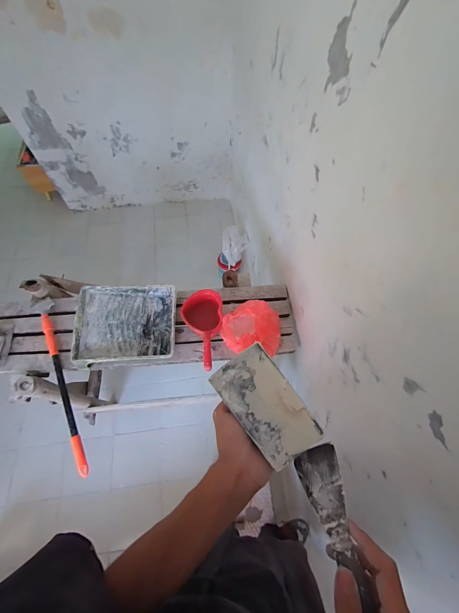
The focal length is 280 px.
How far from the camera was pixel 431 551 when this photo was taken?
488 millimetres

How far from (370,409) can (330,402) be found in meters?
0.245

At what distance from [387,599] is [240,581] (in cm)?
28.0

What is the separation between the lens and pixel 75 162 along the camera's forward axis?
2.181 metres

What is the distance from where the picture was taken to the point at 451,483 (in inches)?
16.52

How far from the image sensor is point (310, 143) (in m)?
0.758

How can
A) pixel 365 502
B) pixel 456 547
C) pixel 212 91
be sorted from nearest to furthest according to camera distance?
pixel 456 547 < pixel 365 502 < pixel 212 91

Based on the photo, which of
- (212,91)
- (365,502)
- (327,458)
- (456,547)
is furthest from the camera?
(212,91)

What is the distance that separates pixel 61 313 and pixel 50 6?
1.615 m

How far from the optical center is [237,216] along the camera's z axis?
2474mm

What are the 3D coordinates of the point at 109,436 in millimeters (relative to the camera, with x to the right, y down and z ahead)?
(-791, 859, 1872)

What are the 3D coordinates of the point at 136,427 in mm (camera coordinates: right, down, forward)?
(-637, 822, 1931)

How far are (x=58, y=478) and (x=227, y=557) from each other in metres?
1.828

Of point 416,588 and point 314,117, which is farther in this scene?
point 314,117

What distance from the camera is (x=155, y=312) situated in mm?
1080

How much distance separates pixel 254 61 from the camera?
3.888 ft

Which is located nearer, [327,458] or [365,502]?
[327,458]

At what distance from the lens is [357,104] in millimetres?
540

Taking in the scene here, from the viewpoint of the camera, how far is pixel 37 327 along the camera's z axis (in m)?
1.082

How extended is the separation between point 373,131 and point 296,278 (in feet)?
1.830

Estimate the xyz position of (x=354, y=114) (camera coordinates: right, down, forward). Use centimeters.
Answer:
(24.3, -37.3, 55.3)

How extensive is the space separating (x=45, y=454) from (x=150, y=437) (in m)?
0.663

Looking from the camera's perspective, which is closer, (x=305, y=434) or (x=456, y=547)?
(x=305, y=434)
